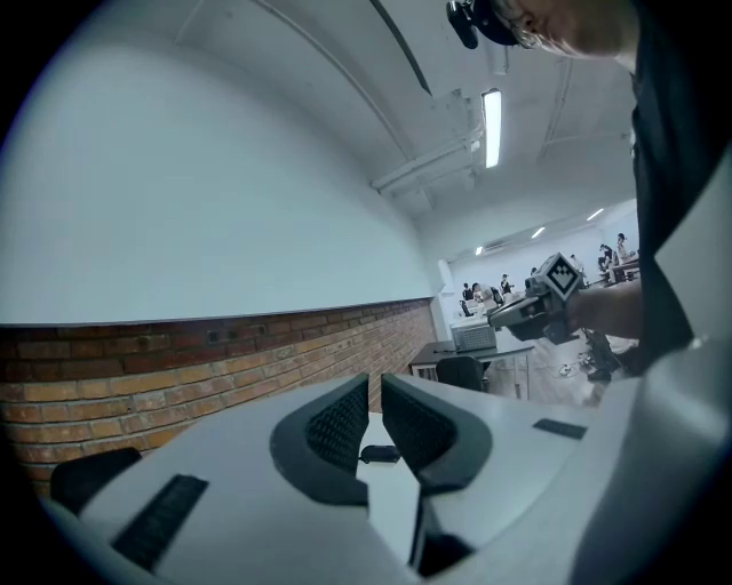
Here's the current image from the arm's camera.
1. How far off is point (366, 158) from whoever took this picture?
5.9 feet
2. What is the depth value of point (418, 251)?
9.3 feet
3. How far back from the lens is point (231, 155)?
1.7 feet
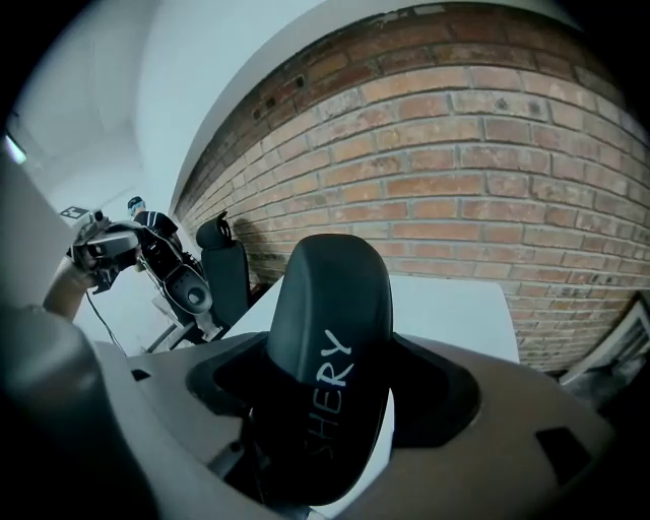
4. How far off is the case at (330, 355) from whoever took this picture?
0.3 feet
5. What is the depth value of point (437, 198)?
1.0 feet
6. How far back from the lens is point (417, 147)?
0.9 feet
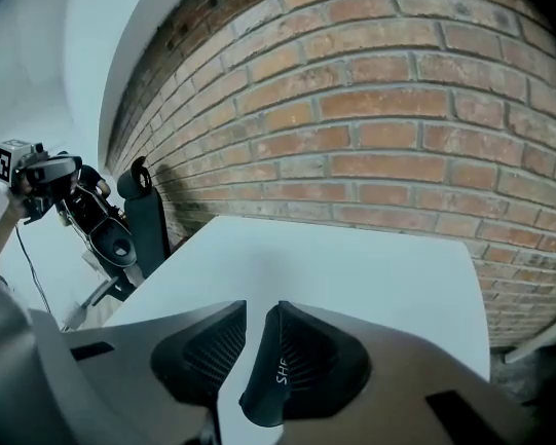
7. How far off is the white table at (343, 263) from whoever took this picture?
1.0 feet
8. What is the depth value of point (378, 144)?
0.8 feet
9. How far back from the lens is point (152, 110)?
1.4 feet
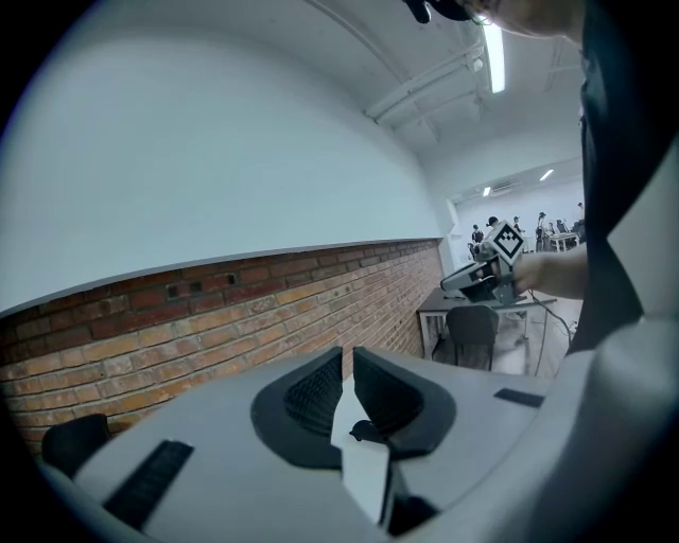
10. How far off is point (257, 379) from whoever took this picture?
0.2 feet
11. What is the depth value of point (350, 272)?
3.0 feet
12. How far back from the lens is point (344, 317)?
2.7 feet
